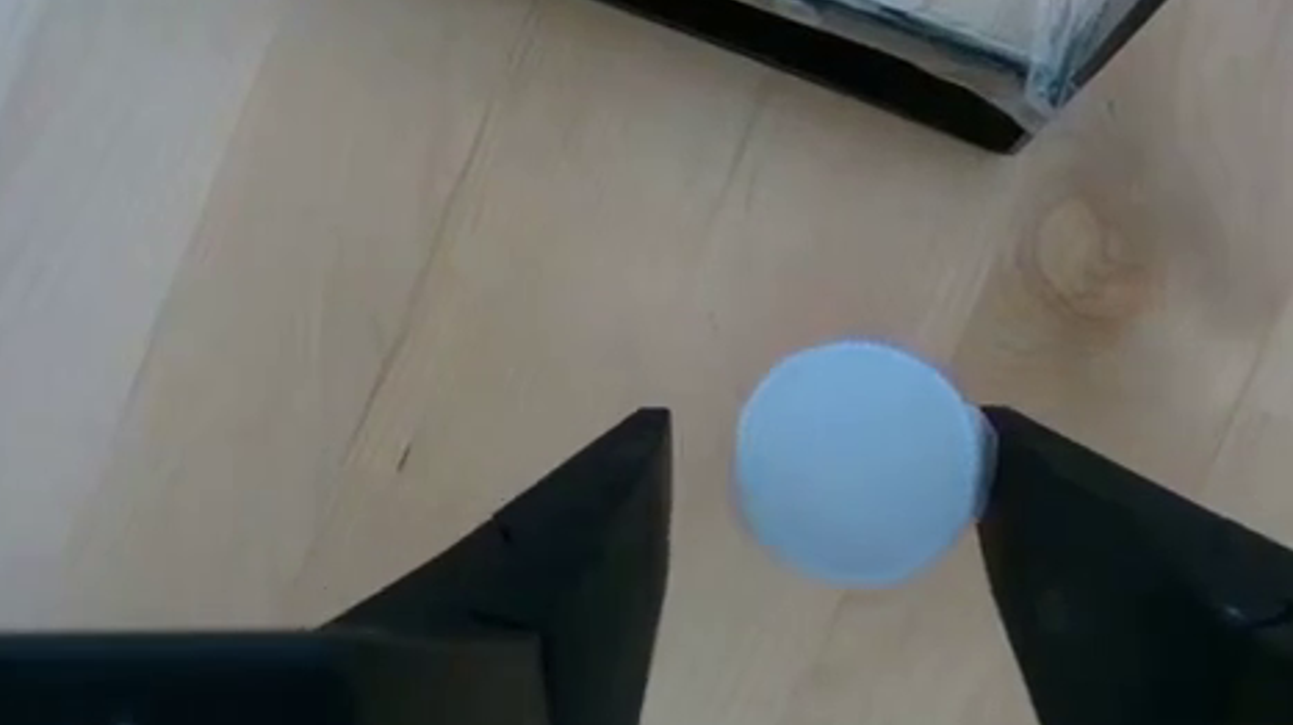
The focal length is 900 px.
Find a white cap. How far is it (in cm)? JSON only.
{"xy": [865, 438], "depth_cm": 9.3}
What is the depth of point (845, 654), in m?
0.156
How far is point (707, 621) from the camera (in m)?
0.159
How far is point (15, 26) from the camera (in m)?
0.179
